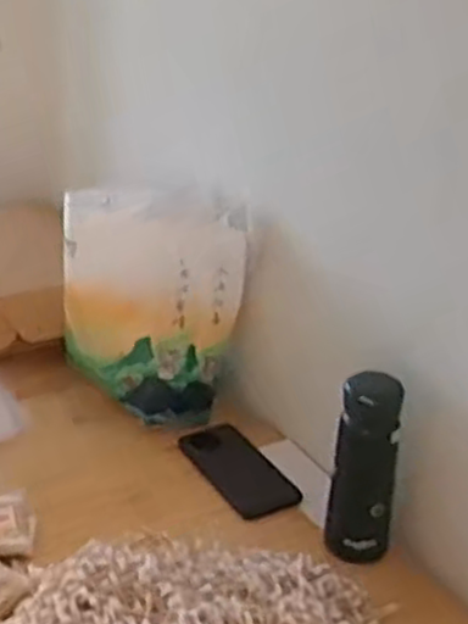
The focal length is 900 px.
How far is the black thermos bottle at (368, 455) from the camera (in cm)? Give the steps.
Endpoints: (373, 370), (353, 563)
True span ≈ 17.3 cm
Apparent span = sqrt((373 - 353)^2 + (563 - 370)^2) = 194 px
Depth = focal length * true span / apparent span = 900 * 17.3 / 194 = 80.3 cm
